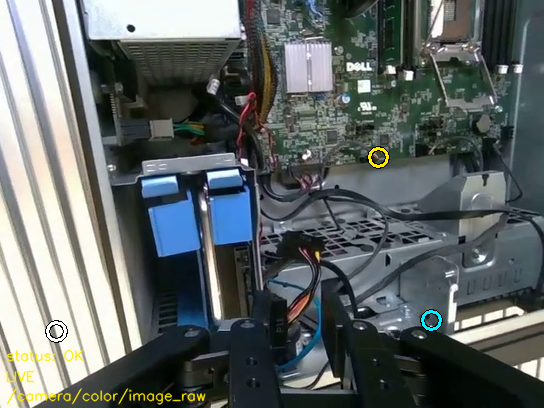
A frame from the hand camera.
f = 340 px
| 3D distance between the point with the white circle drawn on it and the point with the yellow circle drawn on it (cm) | 35.3 |
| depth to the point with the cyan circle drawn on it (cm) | 24.7 |
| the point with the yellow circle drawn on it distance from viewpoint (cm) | 32.8 |
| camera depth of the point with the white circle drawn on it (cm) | 31.8 |
